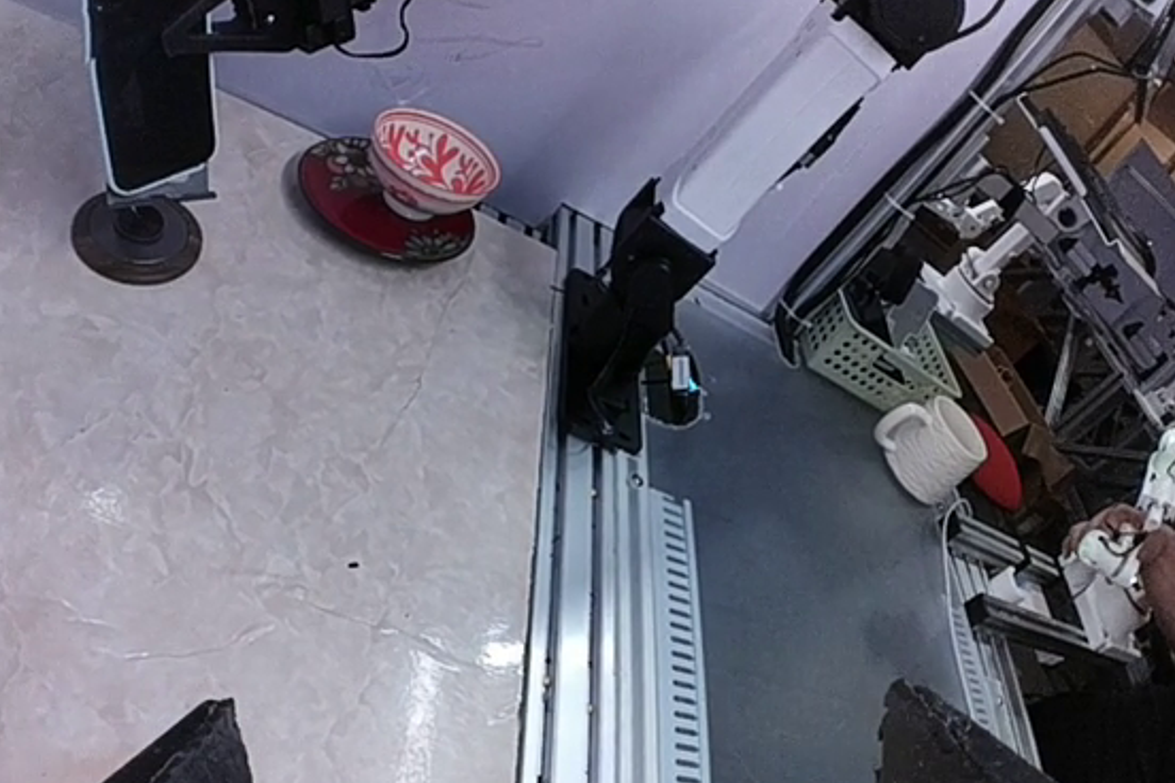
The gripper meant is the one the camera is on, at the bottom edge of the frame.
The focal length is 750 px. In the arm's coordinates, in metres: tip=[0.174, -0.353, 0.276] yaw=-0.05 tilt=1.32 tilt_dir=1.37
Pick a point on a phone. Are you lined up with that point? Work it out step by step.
Phone: at (154, 96)
Going straight down, the gripper lands: below the picture
Gap right in the picture ≈ -0.179 m
Gap up in the picture ≈ 0.336 m
Picture right, in the arm's axes = (cos(yaw), sin(yaw)) = (cos(-0.05), sin(-0.05)) = (0.999, -0.050)
Picture up, in the arm's axes = (-sin(yaw), cos(yaw)) = (0.050, 0.999)
Move = gap right × picture right + gap up × picture up = -0.179 × (0.999, -0.050) + 0.336 × (0.050, 0.999) = (-0.162, 0.345) m
Goal = tip + move = (0.174, -0.353) + (-0.162, 0.345) = (0.012, -0.008) m
Distance to move = √((-0.162)² + 0.345²) = 0.381 m
Lined up (within 0.02 m)? 0.381 ≥ 0.02, so no
